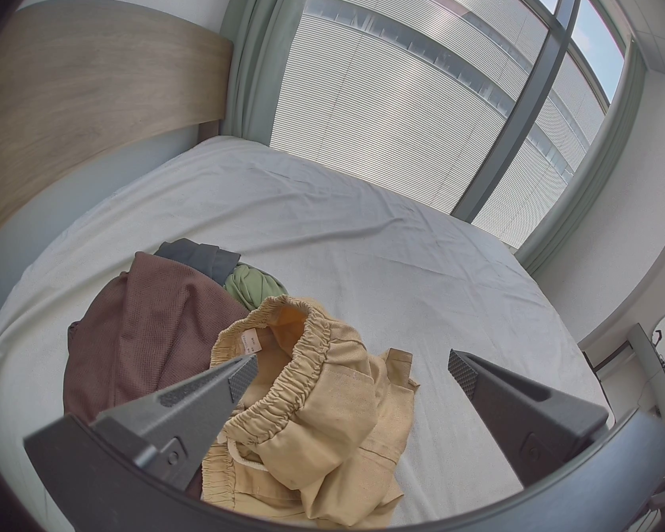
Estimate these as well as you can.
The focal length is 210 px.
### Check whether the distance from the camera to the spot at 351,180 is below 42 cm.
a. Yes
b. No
b

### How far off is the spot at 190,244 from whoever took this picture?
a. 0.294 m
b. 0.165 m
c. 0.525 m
a

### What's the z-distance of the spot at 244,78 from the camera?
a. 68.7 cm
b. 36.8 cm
a

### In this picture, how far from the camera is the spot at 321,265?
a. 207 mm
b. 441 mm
b

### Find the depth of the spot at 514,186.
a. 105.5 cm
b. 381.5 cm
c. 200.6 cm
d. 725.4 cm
a

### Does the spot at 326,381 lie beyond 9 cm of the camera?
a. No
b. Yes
b

